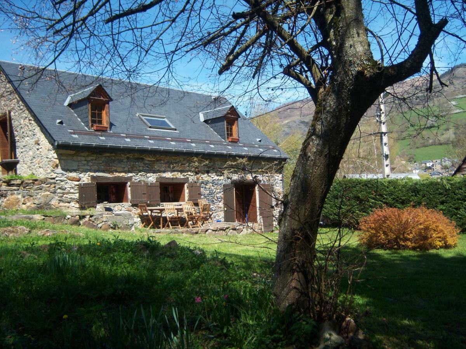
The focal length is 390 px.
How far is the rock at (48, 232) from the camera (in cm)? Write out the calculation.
Opposite edges: (37, 232), (56, 232)
Physical size ≈ 38.7 cm
Size in pixels = 56 − 37 = 19 px
Distance from the camera = focal length × physical size ÷ size in pixels = 390 × 38.7 ÷ 19 = 794.4 cm
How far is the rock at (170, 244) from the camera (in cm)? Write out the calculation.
Opposite edges: (164, 245), (178, 245)
Physical size ≈ 23.9 cm
Size in pixels = 178 − 164 = 14 px
Distance from the camera = focal length × physical size ÷ size in pixels = 390 × 23.9 ÷ 14 = 665.8 cm
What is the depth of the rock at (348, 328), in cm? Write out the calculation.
Opposite edges: (348, 317), (348, 337)
Physical size ≈ 18.4 cm
Size in pixels = 337 − 317 = 20 px
Distance from the camera = focal length × physical size ÷ size in pixels = 390 × 18.4 ÷ 20 = 358.8 cm
